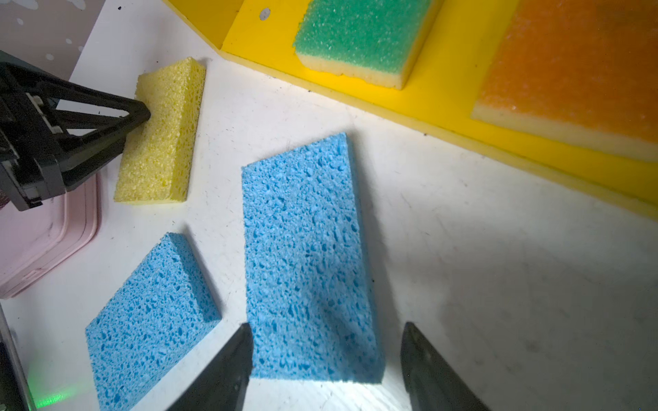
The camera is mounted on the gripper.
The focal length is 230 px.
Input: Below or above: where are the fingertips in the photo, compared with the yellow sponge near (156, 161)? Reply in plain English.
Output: The fingertips appear below the yellow sponge near (156, 161) in the photo.
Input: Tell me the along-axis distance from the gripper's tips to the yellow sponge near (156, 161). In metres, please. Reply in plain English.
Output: 0.130 meters along the approach axis.
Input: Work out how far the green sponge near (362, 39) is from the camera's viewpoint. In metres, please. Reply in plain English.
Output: The green sponge near (362, 39) sits about 0.119 meters away.
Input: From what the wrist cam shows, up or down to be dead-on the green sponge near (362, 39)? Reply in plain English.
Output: Up, in its own frame.
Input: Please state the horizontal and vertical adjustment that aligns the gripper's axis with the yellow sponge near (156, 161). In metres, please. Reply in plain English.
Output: I'd say 0.144 meters left and 0.028 meters up.
